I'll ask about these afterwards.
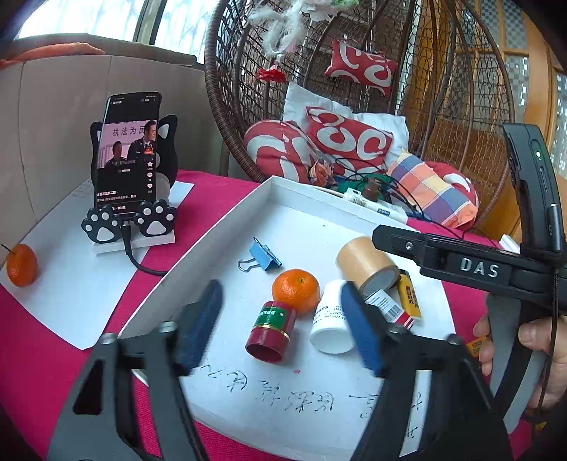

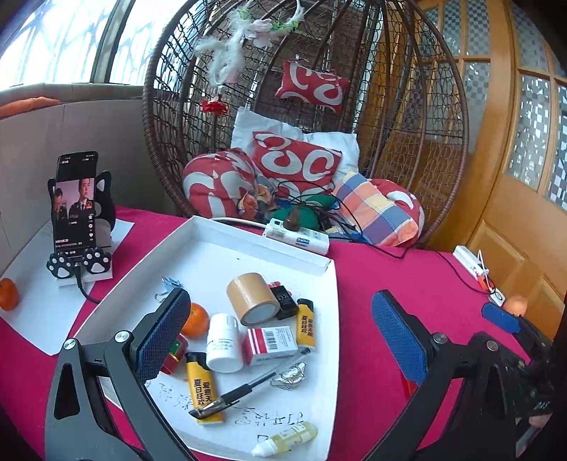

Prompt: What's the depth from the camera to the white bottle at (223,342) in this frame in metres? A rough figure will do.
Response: 0.18 meters

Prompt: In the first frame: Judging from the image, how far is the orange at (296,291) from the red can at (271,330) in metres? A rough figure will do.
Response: 0.04 meters

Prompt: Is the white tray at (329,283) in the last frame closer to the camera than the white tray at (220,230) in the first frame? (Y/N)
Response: N

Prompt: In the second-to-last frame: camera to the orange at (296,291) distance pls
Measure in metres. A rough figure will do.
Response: 0.17 meters

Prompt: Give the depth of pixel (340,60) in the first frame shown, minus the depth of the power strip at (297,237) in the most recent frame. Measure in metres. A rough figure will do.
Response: 0.26 meters

